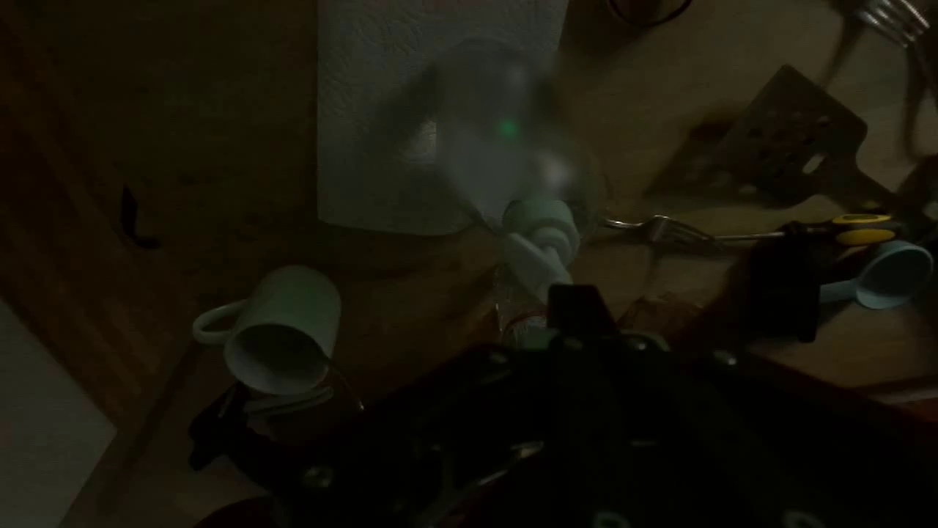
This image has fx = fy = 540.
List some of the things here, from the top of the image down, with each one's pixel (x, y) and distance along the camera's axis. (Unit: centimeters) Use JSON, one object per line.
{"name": "white paper towel", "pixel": [376, 94], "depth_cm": 40.8}
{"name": "yellow black screwdriver", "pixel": [859, 229], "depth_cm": 48.5}
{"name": "metal fork", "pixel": [658, 229], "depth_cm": 49.5}
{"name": "white mug", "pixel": [281, 342], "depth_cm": 47.0}

